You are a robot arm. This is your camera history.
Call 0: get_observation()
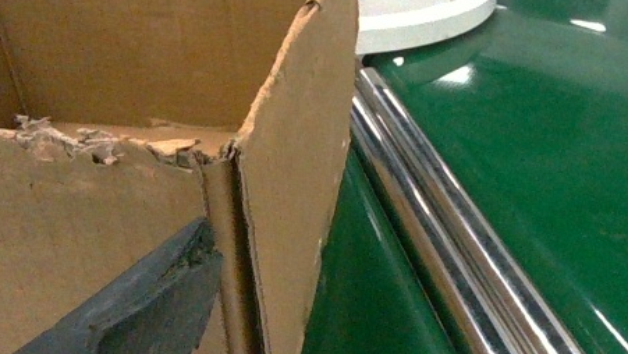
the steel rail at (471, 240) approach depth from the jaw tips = 24.6cm.
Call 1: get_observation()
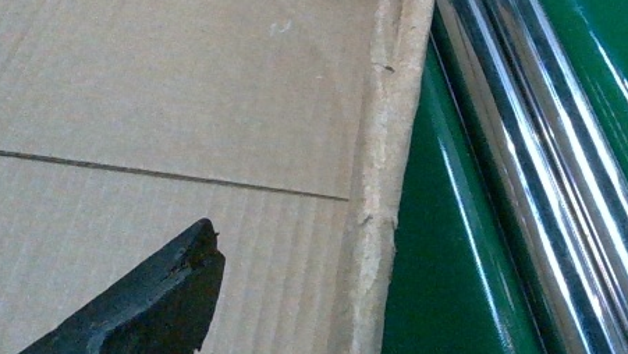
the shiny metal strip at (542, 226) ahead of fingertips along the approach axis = 13.8cm.
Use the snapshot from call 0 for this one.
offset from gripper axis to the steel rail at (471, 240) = Right 4.4cm, down 23.1cm.
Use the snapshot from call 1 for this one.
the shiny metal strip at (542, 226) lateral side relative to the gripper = Right.
